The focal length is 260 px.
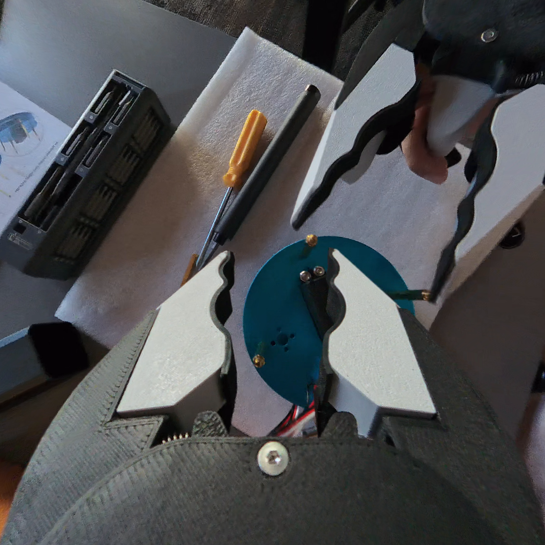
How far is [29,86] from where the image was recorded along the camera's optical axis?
0.26 meters

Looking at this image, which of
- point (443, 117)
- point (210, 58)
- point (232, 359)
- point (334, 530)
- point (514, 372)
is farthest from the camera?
point (210, 58)

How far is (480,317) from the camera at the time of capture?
22.0cm

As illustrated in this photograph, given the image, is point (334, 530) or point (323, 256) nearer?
point (334, 530)

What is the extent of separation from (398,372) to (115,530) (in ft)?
0.22

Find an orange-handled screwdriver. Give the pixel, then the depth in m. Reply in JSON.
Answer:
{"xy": [245, 148], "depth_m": 0.225}

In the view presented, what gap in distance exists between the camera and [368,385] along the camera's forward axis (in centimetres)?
6.6

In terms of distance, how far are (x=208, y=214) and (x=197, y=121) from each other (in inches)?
3.44

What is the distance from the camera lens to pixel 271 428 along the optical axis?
0.695ft

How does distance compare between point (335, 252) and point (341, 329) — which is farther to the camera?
point (335, 252)

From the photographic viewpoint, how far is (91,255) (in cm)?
23.5

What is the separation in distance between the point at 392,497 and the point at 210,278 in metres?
0.09

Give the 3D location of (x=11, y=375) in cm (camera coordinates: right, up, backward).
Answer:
(-17.6, -7.0, -18.3)

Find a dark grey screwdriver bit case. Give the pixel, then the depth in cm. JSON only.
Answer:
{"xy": [84, 180], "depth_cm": 20.3}

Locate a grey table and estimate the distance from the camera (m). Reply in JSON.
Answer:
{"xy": [70, 41], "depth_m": 0.262}

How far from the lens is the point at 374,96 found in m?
0.13

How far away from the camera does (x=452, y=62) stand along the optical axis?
0.13 meters

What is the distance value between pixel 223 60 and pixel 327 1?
47.1 cm

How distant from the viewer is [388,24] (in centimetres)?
13.4

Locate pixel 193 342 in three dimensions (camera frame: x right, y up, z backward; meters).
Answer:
(-0.024, -0.022, -0.081)
